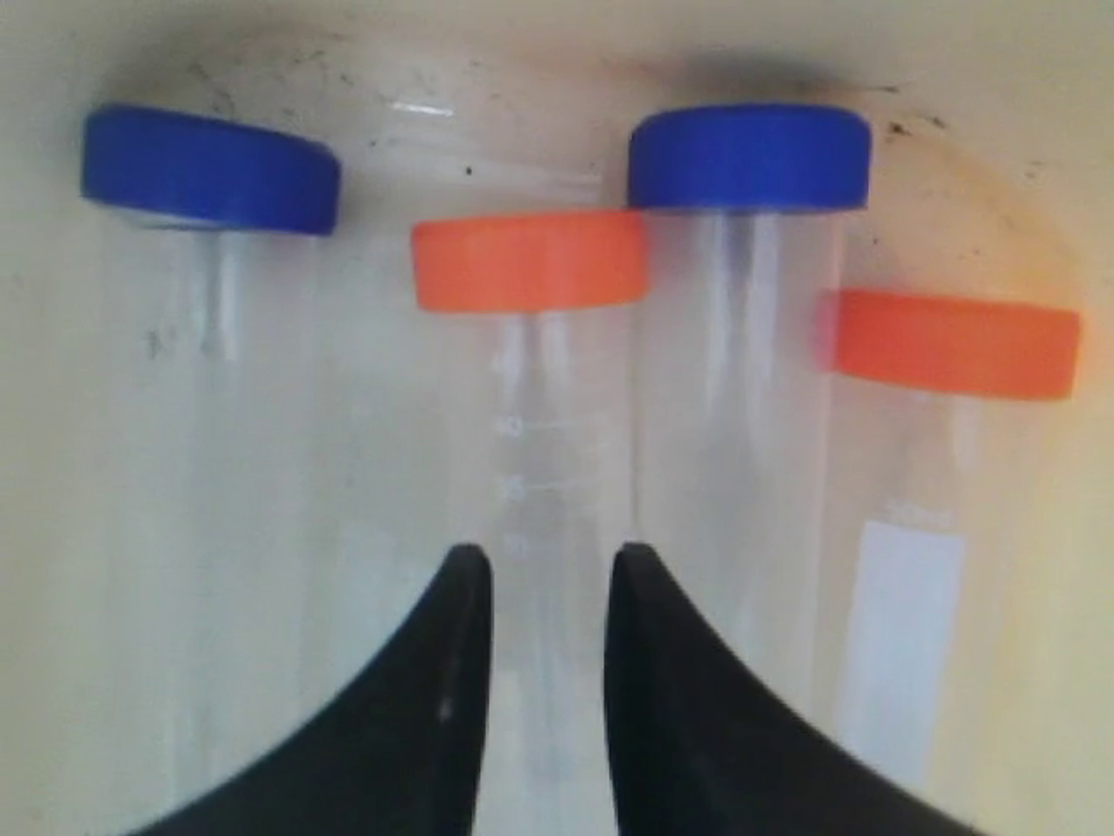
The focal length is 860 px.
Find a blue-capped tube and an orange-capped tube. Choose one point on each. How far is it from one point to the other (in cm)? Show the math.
Blue-capped tube: at (747, 155), depth ≈ 11.1 cm
Orange-capped tube: at (531, 263), depth ≈ 11.6 cm
Offset across the image ≈ 3.1 cm
Depth offset = 11.6 − 11.1 = 0.5 cm
Straight-line distance = √(offset across the image² + depth offset²) = √(3.1² + 0.5²) = 3.1 cm
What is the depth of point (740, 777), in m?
0.067
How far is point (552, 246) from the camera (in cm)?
11.6
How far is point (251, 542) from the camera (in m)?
0.147
